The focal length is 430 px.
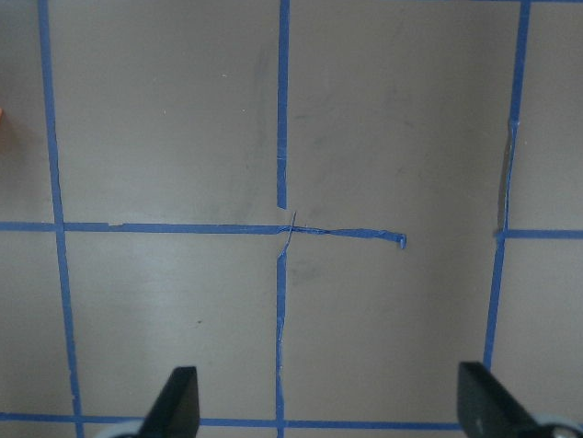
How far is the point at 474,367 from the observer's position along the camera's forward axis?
0.450 feet

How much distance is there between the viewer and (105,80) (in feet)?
1.439

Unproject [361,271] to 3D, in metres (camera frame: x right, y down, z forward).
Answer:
(0.078, 0.059, 0.473)

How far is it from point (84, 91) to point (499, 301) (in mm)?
502

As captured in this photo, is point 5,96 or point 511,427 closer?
point 511,427

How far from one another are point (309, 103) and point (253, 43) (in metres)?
0.081

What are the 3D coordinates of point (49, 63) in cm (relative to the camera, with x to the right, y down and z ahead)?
(-24.8, -16.0, 43.6)

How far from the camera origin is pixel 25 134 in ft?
1.481

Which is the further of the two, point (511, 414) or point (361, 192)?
point (361, 192)

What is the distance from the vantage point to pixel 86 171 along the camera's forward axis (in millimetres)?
458

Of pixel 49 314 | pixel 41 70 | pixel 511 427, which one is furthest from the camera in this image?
pixel 49 314

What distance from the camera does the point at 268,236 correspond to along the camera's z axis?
46.7 cm

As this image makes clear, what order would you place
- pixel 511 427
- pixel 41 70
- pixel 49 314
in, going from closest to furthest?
pixel 511 427
pixel 41 70
pixel 49 314

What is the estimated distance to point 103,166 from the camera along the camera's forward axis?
1.497ft

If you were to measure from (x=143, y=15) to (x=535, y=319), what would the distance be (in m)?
0.531

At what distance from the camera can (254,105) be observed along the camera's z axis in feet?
1.445

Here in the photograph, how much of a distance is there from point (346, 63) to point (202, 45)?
14.5 cm

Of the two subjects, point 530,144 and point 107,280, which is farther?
point 107,280

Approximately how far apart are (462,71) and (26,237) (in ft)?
1.636

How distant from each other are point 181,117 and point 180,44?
7.1 cm

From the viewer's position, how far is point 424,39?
42.4cm

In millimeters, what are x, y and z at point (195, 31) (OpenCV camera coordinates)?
(-96, -187, 427)

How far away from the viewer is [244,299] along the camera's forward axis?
1.583 ft
